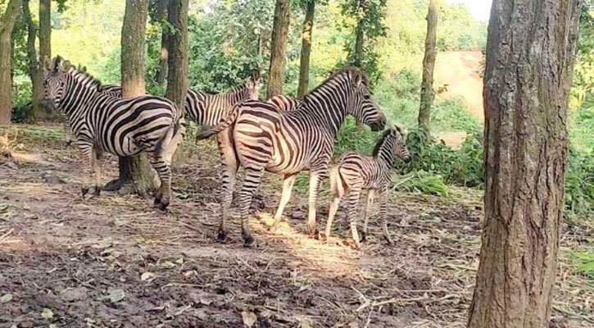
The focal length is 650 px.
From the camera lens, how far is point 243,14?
24625 mm

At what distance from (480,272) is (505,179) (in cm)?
50

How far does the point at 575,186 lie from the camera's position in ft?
35.0

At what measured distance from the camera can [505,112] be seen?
2953mm

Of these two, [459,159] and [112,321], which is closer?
[112,321]

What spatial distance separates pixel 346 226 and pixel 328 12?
76.9ft

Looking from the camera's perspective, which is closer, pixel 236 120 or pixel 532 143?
pixel 532 143

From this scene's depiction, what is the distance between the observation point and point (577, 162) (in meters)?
11.9

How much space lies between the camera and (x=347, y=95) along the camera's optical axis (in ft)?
25.9

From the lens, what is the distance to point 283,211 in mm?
8508

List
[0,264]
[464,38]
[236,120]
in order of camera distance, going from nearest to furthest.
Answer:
1. [0,264]
2. [236,120]
3. [464,38]

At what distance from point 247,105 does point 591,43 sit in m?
9.66

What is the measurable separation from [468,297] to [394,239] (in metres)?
2.02

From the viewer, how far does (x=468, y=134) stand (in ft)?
52.9

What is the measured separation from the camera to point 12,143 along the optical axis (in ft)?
39.7

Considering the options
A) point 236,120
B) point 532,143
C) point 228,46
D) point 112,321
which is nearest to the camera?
point 532,143

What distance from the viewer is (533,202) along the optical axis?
294 centimetres

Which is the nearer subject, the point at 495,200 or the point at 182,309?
the point at 495,200

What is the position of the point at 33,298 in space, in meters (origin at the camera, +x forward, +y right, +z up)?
(4.34, -1.76, -0.89)

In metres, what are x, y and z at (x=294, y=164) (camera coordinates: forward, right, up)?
(7.05, -0.03, 0.00)

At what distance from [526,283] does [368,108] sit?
5.27 m

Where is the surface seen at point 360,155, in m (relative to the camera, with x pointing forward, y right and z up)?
(7.07, 0.69, 0.09)

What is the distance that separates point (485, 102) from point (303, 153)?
4087 mm
